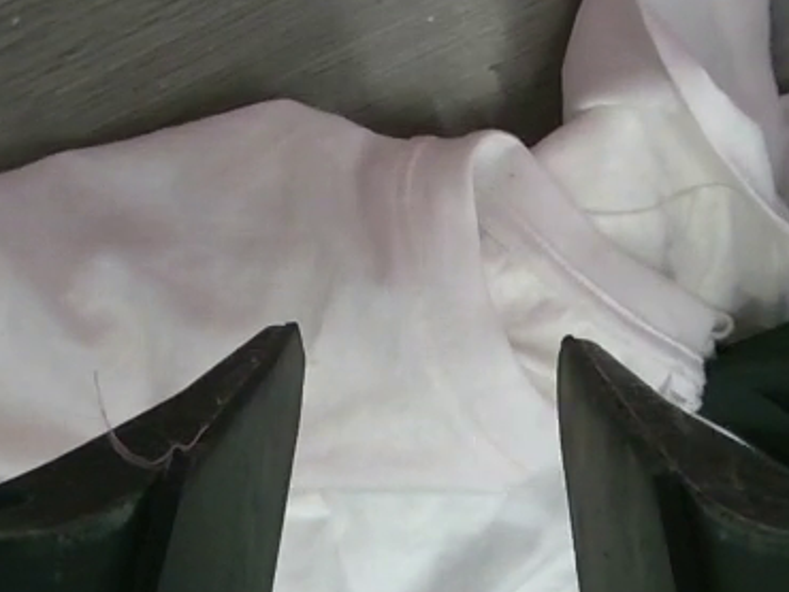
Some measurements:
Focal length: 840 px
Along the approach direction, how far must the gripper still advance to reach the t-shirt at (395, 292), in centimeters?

5.2 cm.

